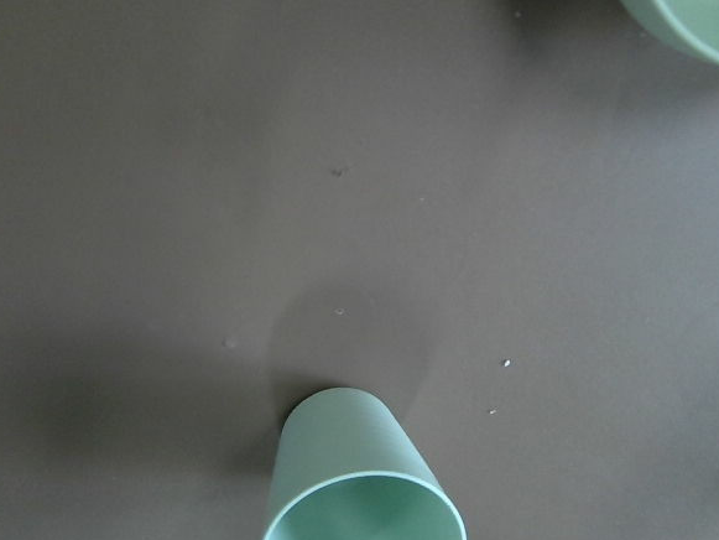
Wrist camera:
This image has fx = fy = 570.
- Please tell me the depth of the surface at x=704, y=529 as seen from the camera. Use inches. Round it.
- 14 in
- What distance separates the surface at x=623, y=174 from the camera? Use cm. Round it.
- 27 cm
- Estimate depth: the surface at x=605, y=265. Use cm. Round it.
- 28 cm
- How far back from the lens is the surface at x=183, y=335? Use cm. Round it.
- 26 cm
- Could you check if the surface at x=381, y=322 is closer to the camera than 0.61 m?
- yes
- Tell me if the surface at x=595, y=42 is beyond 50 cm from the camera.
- no
